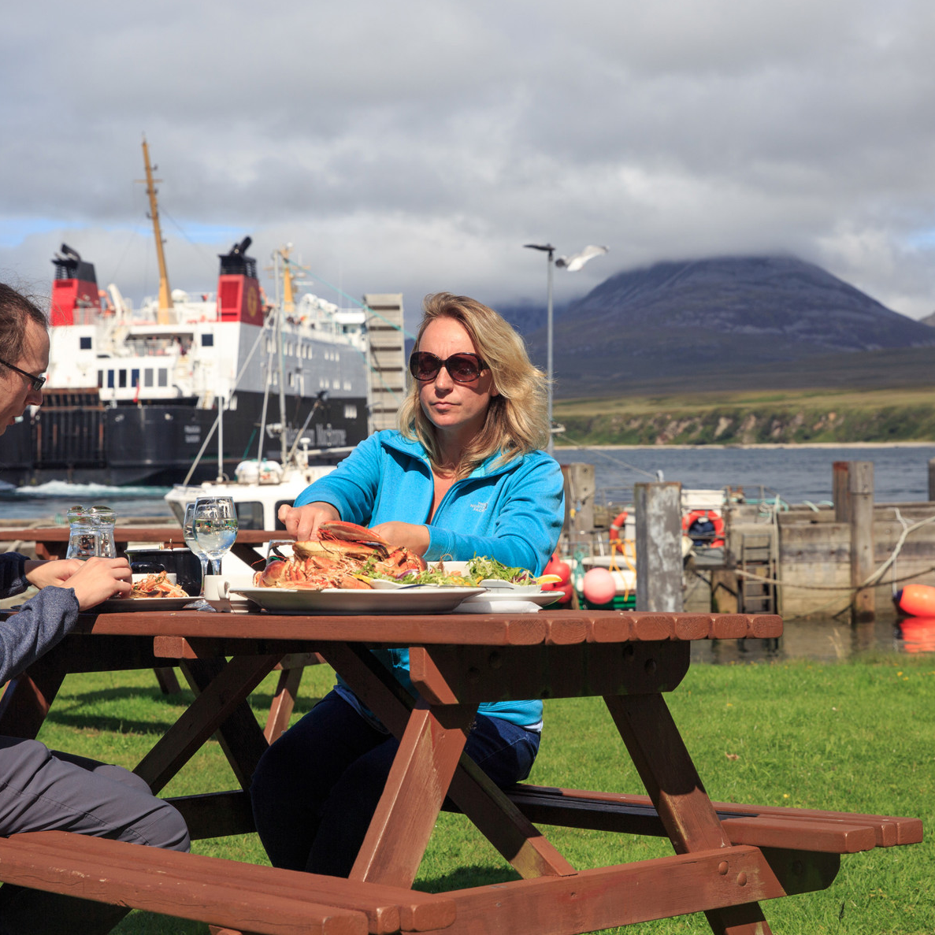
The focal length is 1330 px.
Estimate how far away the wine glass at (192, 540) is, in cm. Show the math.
Opposite edges: (196, 498), (196, 595)
Actual span ~ 24.4 cm
Apparent span = 595 - 498 = 97 px
Depth = focal length * actual span / apparent span = 1330 * 24.4 / 97 = 334.6 cm
